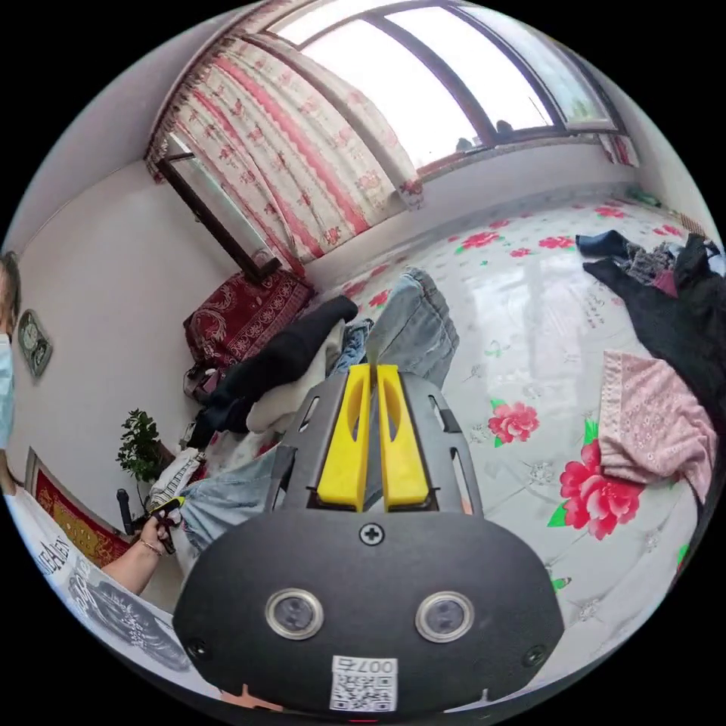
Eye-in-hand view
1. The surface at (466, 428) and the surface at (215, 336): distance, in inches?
60.4 inches.
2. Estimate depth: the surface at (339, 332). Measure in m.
0.589 meters.
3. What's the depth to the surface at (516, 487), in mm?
239 millimeters.
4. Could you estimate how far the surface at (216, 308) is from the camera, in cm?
127.0 centimeters.
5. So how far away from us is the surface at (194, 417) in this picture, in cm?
144.7 centimeters.
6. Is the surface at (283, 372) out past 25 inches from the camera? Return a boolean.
False
